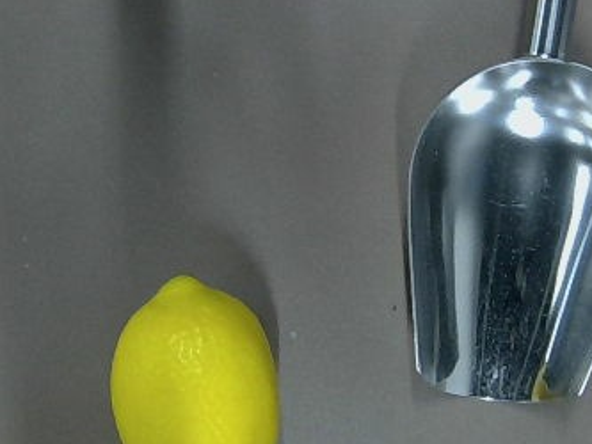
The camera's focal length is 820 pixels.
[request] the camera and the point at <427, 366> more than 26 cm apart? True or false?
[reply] true
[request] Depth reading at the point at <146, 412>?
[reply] 31.0 cm
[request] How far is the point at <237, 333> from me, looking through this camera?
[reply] 31.9 cm
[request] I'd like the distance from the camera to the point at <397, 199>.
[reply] 36.2 cm
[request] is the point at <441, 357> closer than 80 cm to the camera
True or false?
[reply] true
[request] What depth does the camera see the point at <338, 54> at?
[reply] 36.1 cm
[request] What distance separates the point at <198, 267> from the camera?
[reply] 36.4 cm
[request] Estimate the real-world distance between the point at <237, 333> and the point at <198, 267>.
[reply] 5.5 cm
